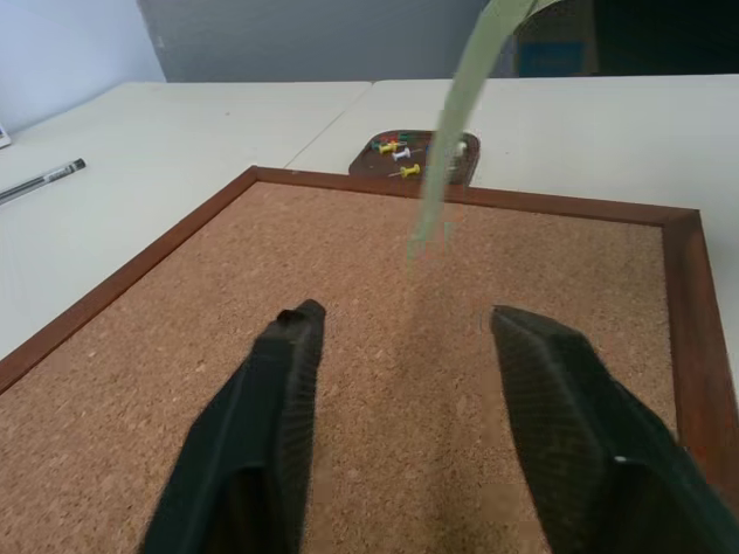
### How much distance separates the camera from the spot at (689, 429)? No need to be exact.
about 6 inches

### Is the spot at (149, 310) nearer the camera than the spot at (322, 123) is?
yes

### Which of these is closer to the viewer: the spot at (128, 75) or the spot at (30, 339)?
the spot at (30, 339)

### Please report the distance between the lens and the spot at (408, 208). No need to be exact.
about 11 inches

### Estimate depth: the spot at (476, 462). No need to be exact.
about 6 inches

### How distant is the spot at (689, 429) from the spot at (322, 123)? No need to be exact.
about 15 inches

